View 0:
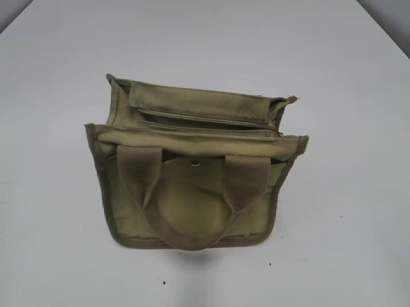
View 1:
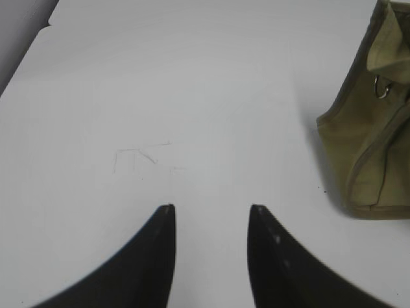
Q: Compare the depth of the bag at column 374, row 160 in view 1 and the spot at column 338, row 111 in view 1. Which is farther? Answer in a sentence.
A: Looking at the bag at column 374, row 160 in view 1 and the spot at column 338, row 111 in view 1, the one further back is the spot at column 338, row 111 in view 1.
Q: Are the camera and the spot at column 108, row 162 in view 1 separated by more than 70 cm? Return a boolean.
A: false
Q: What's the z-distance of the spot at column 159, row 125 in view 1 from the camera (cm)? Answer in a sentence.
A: The camera sees the spot at column 159, row 125 in view 1 at a depth of 33.5 cm.
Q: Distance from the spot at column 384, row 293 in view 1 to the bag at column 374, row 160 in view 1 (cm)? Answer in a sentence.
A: The distance from the bag at column 374, row 160 in view 1 to the spot at column 384, row 293 in view 1 is 9.4 cm.
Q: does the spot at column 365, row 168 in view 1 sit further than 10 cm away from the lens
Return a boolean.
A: true
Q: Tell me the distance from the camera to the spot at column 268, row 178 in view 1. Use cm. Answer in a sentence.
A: The image puts the spot at column 268, row 178 in view 1 at a depth of 29.4 cm.
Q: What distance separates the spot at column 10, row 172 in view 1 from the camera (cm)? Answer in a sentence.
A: The spot at column 10, row 172 in view 1 lies at roughly 29.3 cm from the camera.
